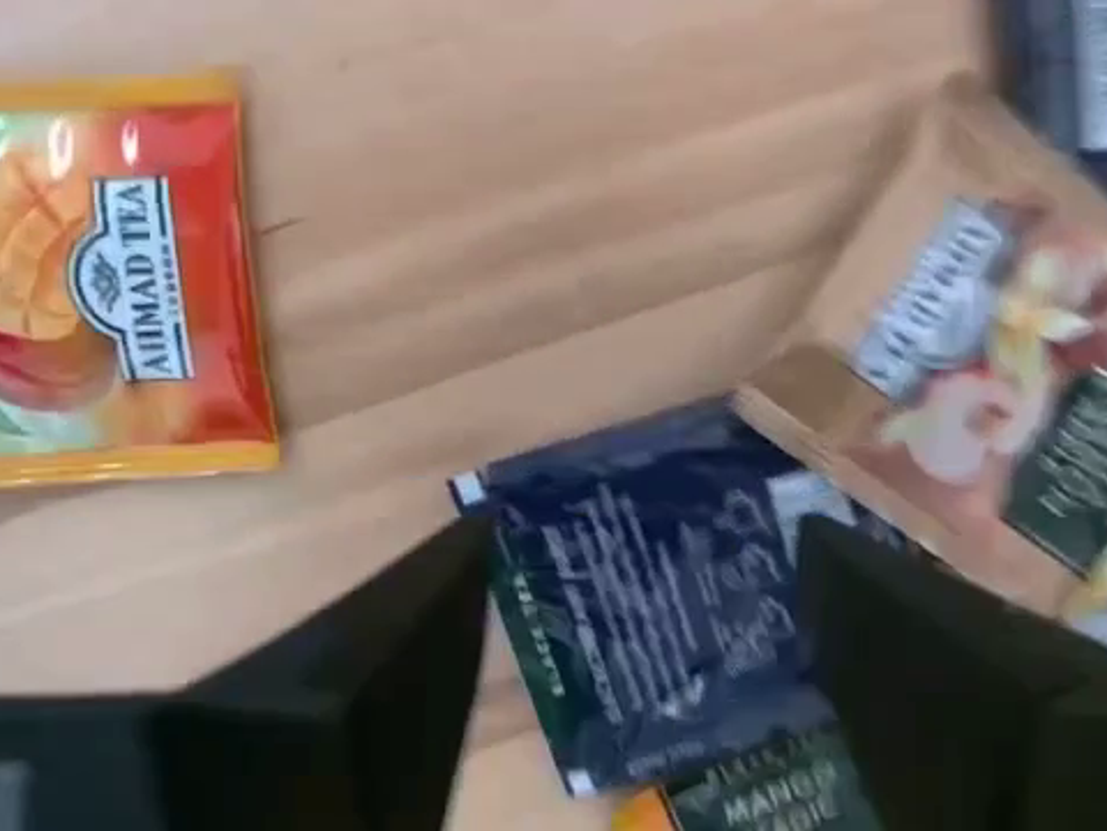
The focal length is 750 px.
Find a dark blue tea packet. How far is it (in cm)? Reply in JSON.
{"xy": [649, 511], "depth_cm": 12.7}
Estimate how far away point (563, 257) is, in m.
0.127
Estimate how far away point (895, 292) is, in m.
0.126
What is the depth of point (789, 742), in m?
0.142
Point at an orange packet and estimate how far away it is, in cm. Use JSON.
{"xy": [49, 354], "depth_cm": 12.3}
